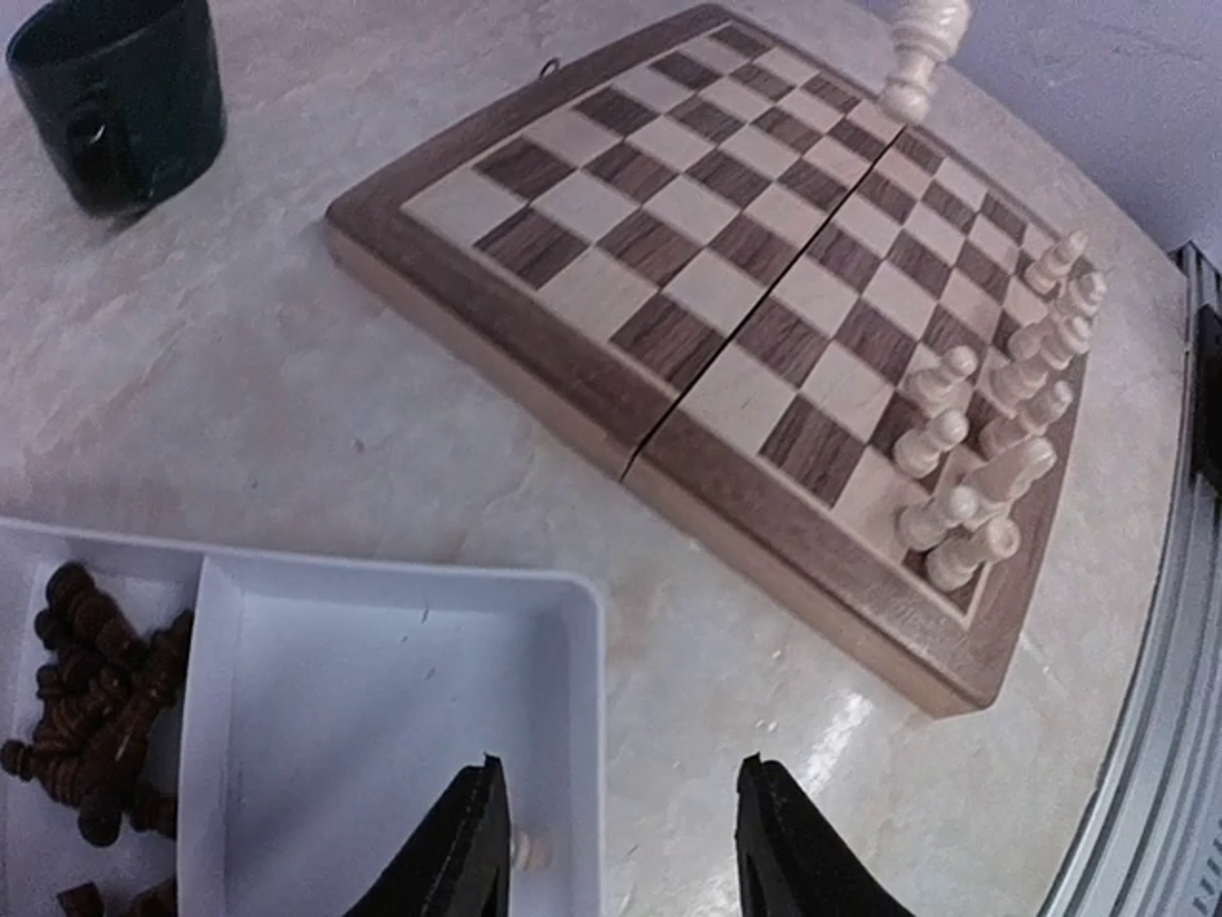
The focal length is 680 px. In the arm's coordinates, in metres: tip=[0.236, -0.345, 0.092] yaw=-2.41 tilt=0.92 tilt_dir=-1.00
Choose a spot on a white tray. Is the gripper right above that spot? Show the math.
White tray: at (382, 583)
Where the gripper would land: (555, 780)
Offset right in the picture ≈ -0.048 m
Offset up in the picture ≈ 0.048 m
Picture right, in the arm's axes = (cos(yaw), sin(yaw)) = (cos(-2.41), sin(-2.41)) = (-0.744, -0.668)
Picture up, in the arm's axes = (-sin(yaw), cos(yaw)) = (0.668, -0.744)
Move = offset right * picture right + offset up * picture up = -0.048 * (-0.744, -0.668) + 0.048 * (0.668, -0.744) = (0.068, -0.004) m
Target = tip + move = (0.236, -0.345) + (0.068, -0.004) = (0.304, -0.349) m
Length of the move = sqrt(0.068^2 + (-0.004)^2) = 0.068 m
Lined up (within 0.02 m)? 0.068 >= 0.02, so no
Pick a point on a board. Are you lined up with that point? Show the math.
Board: at (631, 230)
Where the gripper would land: (555, 780)
Offset right in the picture ≈ 0.021 m
Offset up in the picture ≈ 0.182 m
Picture right, in the arm's axes = (cos(yaw), sin(yaw)) = (cos(-2.41), sin(-2.41)) = (-0.744, -0.668)
Picture up, in the arm's axes = (-sin(yaw), cos(yaw)) = (0.668, -0.744)
Move = offset right * picture right + offset up * picture up = 0.021 * (-0.744, -0.668) + 0.182 * (0.668, -0.744) = (0.106, -0.149) m
Target = tip + move = (0.236, -0.345) + (0.106, -0.149) = (0.342, -0.494) m
Length of the move = sqrt(0.106^2 + (-0.149)^2) = 0.183 m
Lined up (within 0.02 m)? 0.183 >= 0.02, so no
